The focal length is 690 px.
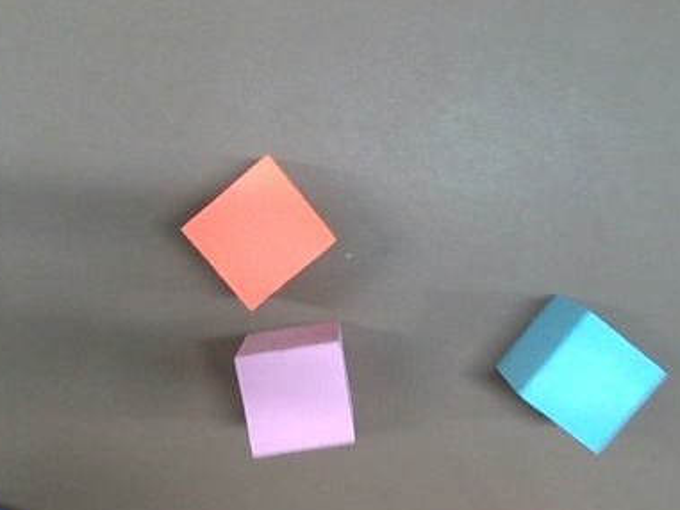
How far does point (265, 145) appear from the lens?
16.63 inches

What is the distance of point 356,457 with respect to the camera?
446mm

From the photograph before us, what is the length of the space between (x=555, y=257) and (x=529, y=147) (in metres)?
0.07

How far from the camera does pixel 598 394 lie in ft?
1.25

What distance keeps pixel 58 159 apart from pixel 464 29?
256 millimetres

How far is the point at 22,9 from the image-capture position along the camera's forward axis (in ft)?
1.35

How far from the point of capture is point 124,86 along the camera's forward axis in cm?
41.7

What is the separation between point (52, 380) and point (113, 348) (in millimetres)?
46

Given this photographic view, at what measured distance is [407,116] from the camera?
0.42m

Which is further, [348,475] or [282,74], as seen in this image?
[348,475]

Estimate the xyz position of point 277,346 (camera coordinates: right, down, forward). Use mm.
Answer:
(-35, 52, 386)

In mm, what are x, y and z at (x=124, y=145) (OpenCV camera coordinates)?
(-131, -66, 421)

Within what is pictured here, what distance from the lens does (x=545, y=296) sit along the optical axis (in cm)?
43.7

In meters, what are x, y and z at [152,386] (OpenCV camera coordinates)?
(-0.121, 0.085, 0.438)

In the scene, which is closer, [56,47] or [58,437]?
[56,47]

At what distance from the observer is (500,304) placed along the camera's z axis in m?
0.44

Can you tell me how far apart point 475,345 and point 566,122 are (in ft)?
0.48

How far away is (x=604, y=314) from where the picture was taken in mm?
439

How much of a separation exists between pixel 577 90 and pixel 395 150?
0.372 feet

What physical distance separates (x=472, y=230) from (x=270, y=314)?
0.14 meters
